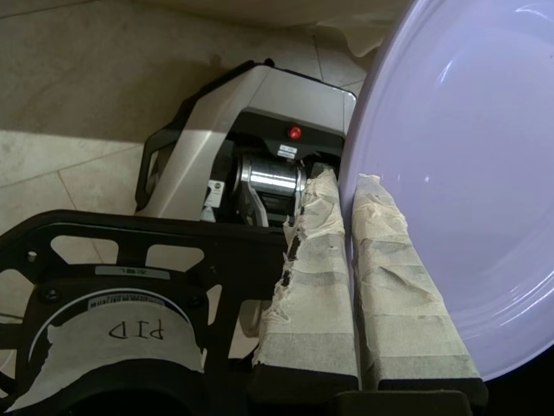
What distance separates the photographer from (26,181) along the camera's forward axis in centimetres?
101.1

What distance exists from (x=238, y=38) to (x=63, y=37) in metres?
0.383

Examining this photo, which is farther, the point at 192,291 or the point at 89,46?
the point at 89,46

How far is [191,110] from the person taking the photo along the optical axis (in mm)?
869

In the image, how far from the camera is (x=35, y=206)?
40.63 inches

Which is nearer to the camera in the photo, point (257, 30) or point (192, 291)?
point (192, 291)

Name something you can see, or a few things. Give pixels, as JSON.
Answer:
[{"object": "plate", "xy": [513, 162]}]

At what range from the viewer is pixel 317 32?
1.080 m

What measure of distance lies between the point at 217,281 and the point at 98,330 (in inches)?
3.38

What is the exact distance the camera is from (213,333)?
0.932 ft

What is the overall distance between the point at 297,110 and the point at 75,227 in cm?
70.7

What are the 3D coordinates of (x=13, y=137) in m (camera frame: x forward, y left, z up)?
(0.973, 0.585, 0.157)

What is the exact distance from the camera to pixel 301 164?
0.995 m

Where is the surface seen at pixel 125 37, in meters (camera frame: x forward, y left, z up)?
(0.964, 0.338, 0.384)

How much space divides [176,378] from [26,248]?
11.5 cm

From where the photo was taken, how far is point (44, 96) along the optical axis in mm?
961

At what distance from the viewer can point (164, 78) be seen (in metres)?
1.016

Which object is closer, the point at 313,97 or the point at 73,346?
the point at 73,346
